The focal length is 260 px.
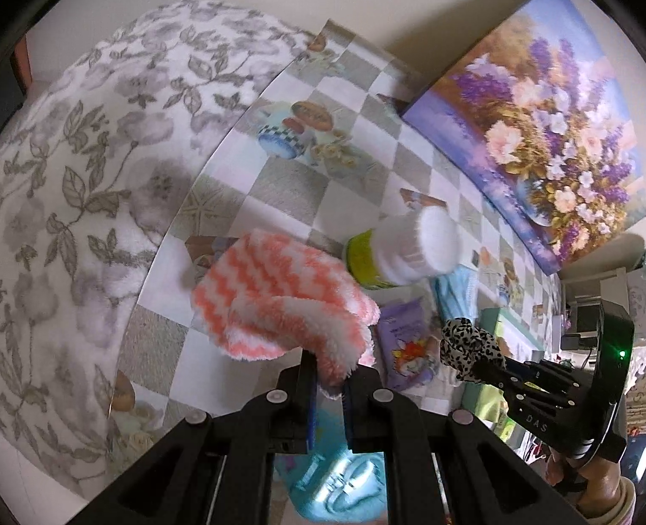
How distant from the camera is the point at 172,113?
0.202m

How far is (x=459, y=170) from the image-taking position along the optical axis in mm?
387

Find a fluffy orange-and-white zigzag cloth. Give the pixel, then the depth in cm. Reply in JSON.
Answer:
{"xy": [279, 303], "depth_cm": 11.4}

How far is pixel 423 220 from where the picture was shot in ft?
0.541

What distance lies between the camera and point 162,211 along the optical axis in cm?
18.7

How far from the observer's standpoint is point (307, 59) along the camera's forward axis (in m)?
0.293

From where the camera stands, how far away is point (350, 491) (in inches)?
4.68

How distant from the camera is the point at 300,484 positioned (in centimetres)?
11.8

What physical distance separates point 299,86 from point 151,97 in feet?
0.588

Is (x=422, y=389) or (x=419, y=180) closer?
(x=422, y=389)

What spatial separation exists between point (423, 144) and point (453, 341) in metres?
0.292

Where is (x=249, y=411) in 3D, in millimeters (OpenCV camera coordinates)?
(-22, 43, 64)

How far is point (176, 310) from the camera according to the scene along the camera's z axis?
0.589 ft

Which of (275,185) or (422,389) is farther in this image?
(422,389)

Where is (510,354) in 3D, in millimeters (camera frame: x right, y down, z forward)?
(300, 142, 315)

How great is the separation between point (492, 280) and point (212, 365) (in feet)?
1.388

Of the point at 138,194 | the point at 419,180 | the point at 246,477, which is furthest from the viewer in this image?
the point at 419,180

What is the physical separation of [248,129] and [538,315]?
69.5 centimetres
